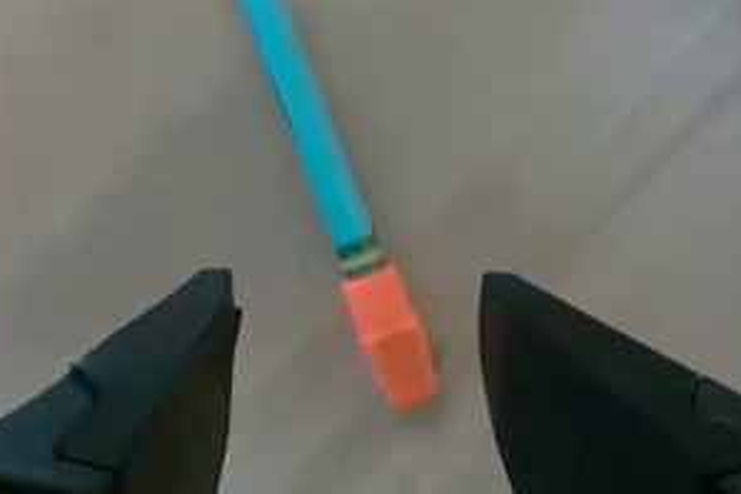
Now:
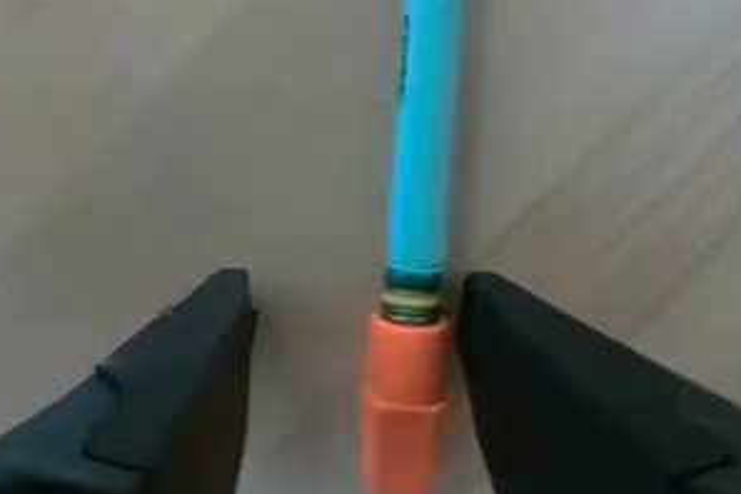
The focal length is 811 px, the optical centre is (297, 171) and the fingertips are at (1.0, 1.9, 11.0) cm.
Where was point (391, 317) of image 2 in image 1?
[363, 275]
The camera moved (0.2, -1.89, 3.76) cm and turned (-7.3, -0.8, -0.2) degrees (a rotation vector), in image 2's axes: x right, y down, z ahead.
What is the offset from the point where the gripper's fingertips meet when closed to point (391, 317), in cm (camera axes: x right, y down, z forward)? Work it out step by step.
Same point in image 1: (363, 275)
Lens distortion: small
With the camera's turn undone = (363, 275) rotated by (7.3, 0.8, 0.2) degrees = (374, 171)
Shift in y = 171 - 317 = -146 px
Pixels from centre = 171 - 171 = 0 px
Depth = (focal length * move down - pixels from centre * move ahead) / shift = (811 * (-1.89) - 0 * 3.76) / (-146) = (-1532.79 - 0) / (-146) = -1532.79 / (-146) = 10.5 cm
Right of the camera = (x - centre x) * depth / focal length = (391 - 297) * 10.5 / 811 = 1.2 cm
Down from the camera = (y - centre y) * depth / focal length = (317 - 171) * 10.5 / 811 = 1.9 cm
Offset = (right, down, depth) - fingertips = (1.2, 1.9, 10.5) - (1.0, 1.9, 11.0) = (0.2, 0.0, -0.5) cm
If I closed now, would that point be between the fingertips? yes
